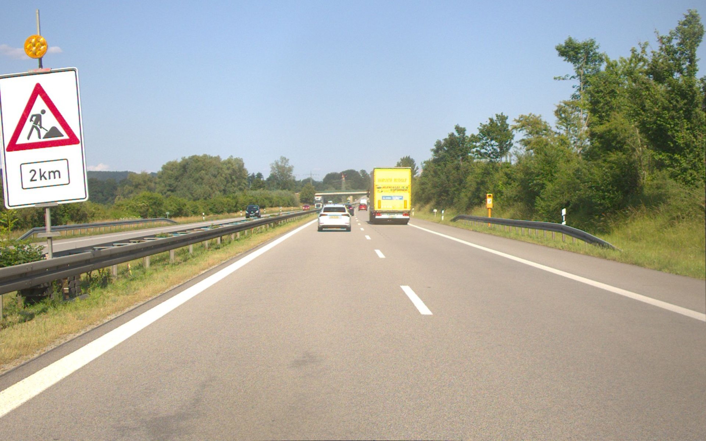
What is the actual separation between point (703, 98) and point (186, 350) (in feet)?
124

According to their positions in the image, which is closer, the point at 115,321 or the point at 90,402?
the point at 90,402

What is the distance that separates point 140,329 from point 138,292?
5.67m

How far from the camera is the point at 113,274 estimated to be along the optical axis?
22.6 metres

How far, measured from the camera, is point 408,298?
19.6m

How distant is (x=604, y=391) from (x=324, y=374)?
7.93 feet

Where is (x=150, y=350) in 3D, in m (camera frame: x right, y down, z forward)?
(-2.00, 1.33, 12.54)

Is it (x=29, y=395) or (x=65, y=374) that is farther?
(x=65, y=374)

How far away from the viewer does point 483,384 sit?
1033 centimetres

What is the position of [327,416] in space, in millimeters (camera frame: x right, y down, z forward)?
(-163, 1400, 8849)

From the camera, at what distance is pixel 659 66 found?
164 feet

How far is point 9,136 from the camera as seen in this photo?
18.7 metres

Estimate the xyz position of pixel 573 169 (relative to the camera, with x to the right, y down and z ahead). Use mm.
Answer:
(12428, -2601, 70278)

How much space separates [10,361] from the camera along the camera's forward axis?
11686 millimetres

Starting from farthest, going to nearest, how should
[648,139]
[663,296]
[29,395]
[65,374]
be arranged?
[648,139] > [663,296] > [65,374] > [29,395]

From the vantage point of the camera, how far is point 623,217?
2166 inches

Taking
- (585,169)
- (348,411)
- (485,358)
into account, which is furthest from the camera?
(585,169)

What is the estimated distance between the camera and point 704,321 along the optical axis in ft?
52.9

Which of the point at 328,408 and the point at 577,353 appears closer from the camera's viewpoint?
the point at 328,408

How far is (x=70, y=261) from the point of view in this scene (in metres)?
18.2

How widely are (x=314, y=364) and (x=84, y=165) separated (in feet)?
27.0

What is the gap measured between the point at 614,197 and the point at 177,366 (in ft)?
152

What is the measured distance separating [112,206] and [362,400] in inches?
398
